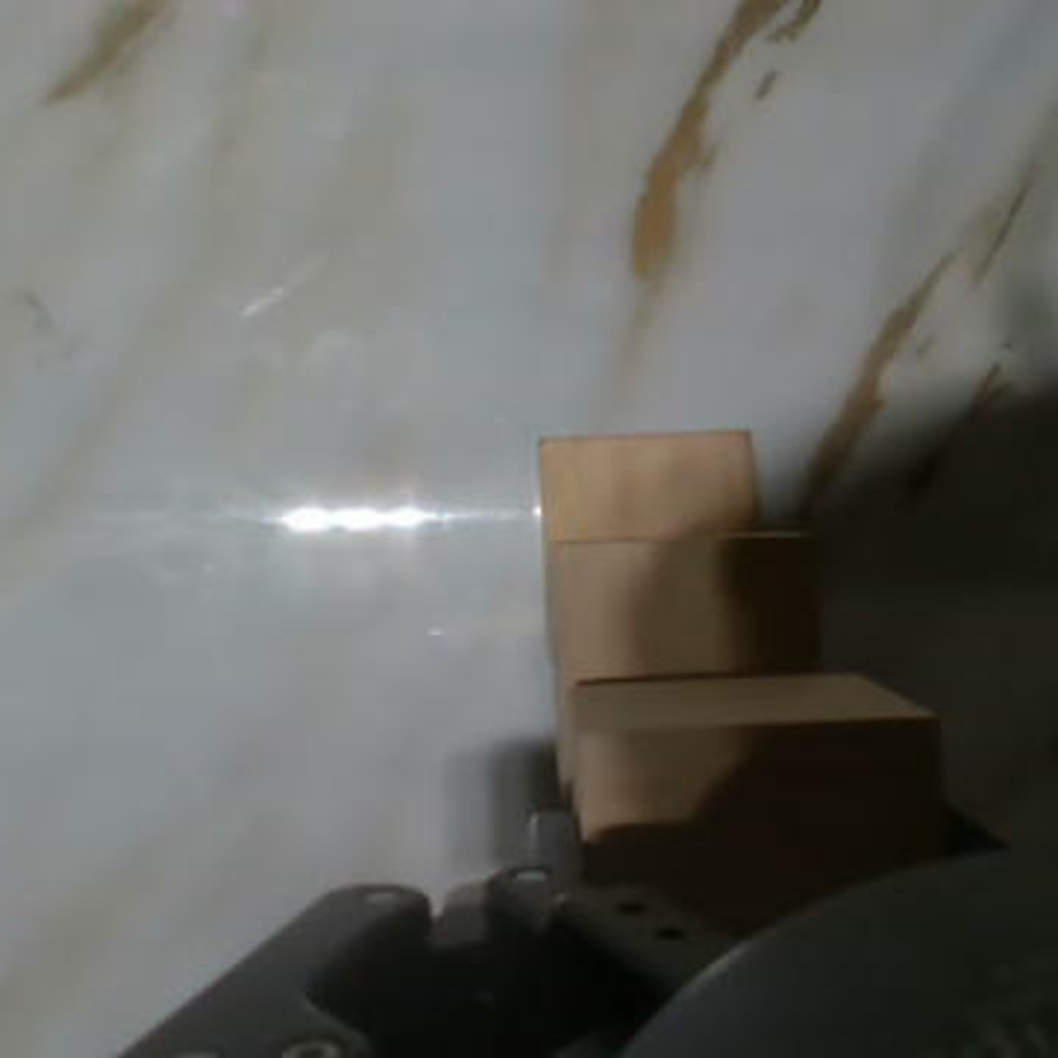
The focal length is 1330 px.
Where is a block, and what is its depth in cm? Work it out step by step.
Pixel: (653, 486)
Edge pixels: (540, 494), (758, 484)
Size in the image = √((758 − 540)² + (494 − 484)²) = 218 px
Real size ≈ 4.8 cm
Distance from the camera = focal length × real size / size in the image = 1330 × 4.8 / 218 = 29.3 cm
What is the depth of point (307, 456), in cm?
34.2
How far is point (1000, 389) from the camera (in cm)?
34.3
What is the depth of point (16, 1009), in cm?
34.0
